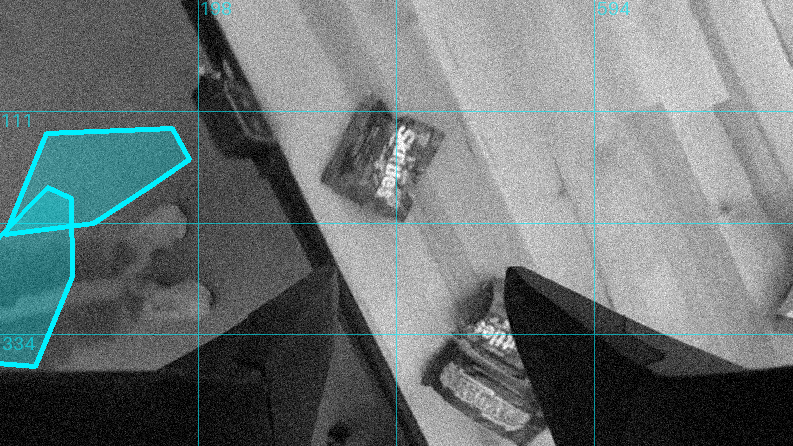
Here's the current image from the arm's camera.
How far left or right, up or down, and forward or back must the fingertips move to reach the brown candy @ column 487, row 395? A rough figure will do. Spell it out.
right six centimetres, down seventeen centimetres, forward fourteen centimetres
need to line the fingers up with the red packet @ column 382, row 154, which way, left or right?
left
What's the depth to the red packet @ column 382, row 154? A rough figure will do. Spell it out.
thirty centimetres
